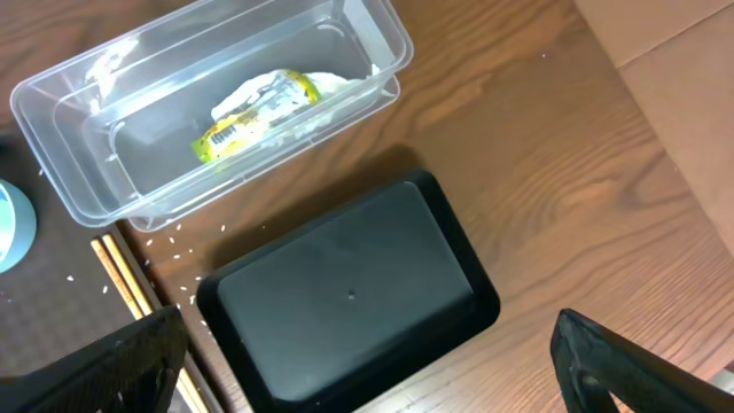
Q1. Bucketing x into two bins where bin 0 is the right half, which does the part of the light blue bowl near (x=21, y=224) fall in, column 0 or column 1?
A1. column 1

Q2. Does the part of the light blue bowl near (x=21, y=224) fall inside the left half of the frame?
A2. yes

